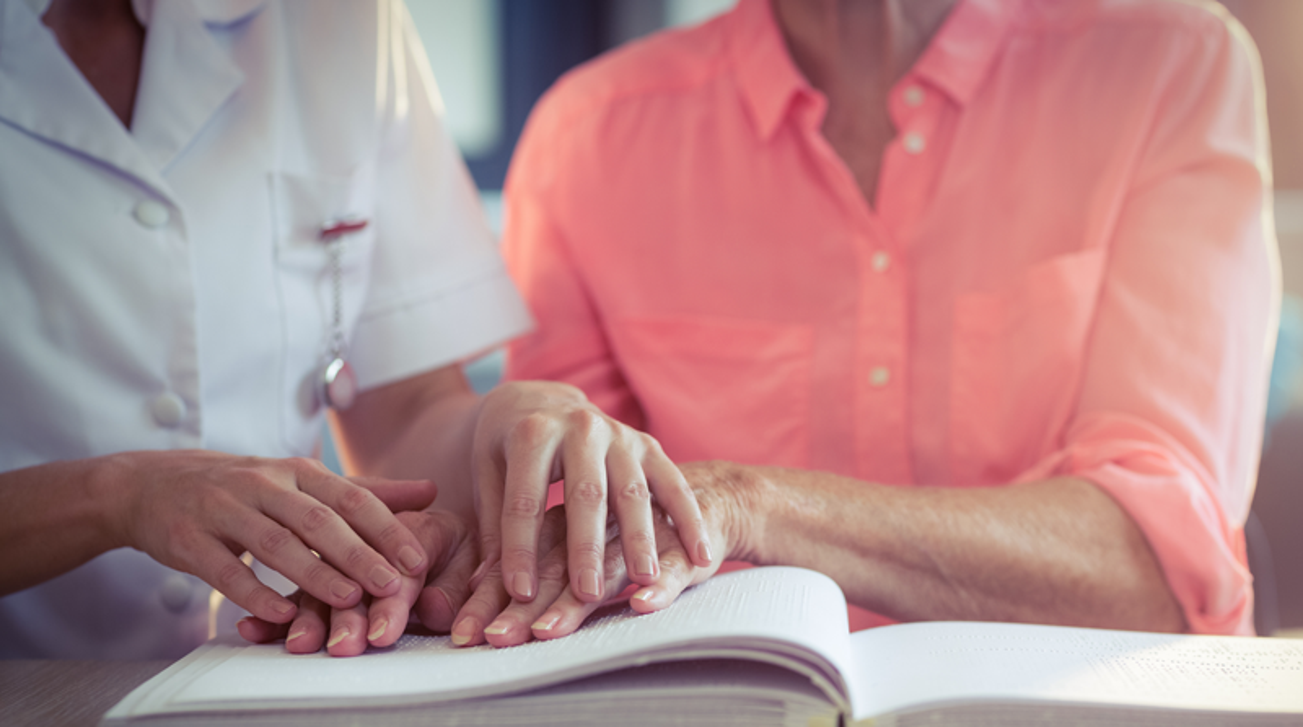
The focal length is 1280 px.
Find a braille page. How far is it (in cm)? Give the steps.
Location: (481, 672)
Opposite edges: (116, 711), (839, 613)
Size in pixels = √((839 - 116)² + (711 - 613)²) = 730 px
Physical size ≈ 26.3 cm
Depth = focal length × physical size / size in pixels = 1280 × 26.3 / 730 = 46.1 cm
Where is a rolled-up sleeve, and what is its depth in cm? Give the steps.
Location: (1186, 331)
Opposite edges: (1191, 630), (1210, 18)
Size in pixels = √((1210 - 1191)² + (630 - 18)²) = 612 px
Physical size ≈ 34.2 cm
Depth = focal length × physical size / size in pixels = 1280 × 34.2 / 612 = 71.5 cm
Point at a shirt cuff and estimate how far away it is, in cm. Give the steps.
Location: (1166, 517)
Opposite edges: (1087, 424), (1253, 631)
Size in pixels = √((1253 - 1087)² + (631 - 424)²) = 265 px
Physical size ≈ 13.3 cm
Depth = focal length × physical size / size in pixels = 1280 × 13.3 / 265 = 64.2 cm
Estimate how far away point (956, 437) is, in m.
0.788
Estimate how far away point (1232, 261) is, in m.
0.718
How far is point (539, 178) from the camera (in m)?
0.895
